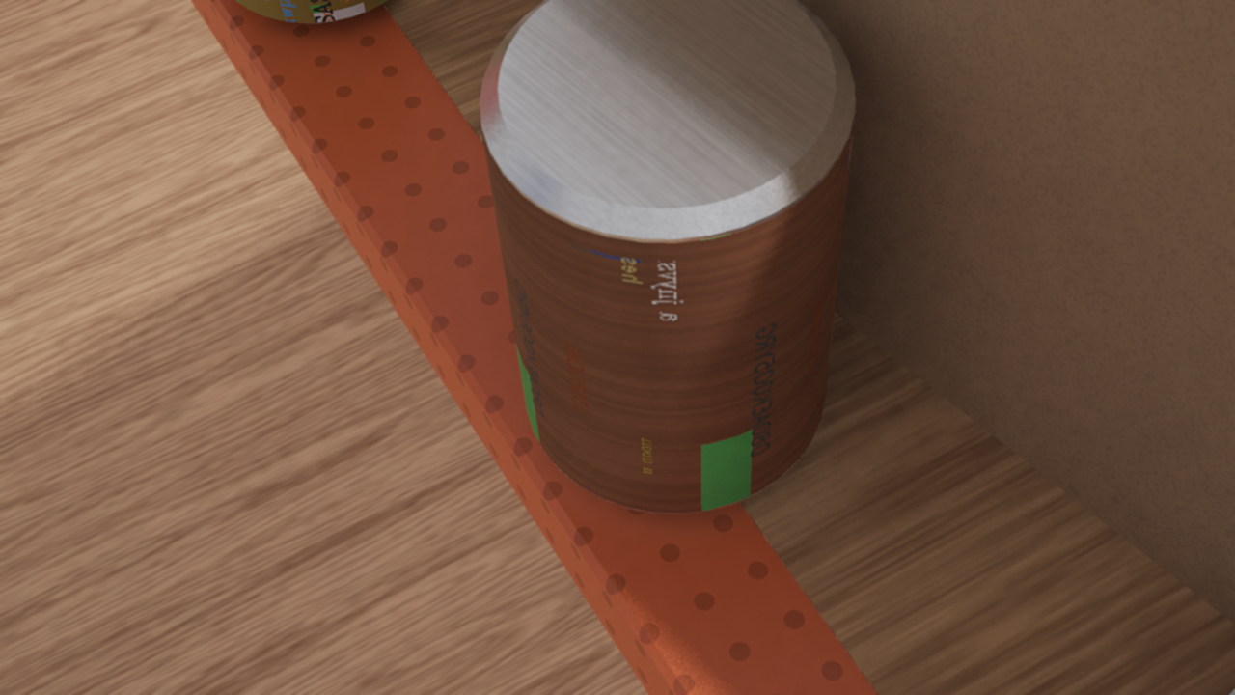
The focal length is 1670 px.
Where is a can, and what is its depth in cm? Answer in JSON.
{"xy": [671, 237], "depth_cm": 30.8}
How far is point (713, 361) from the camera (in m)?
0.341
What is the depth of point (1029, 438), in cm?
39.3
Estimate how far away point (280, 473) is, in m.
1.419
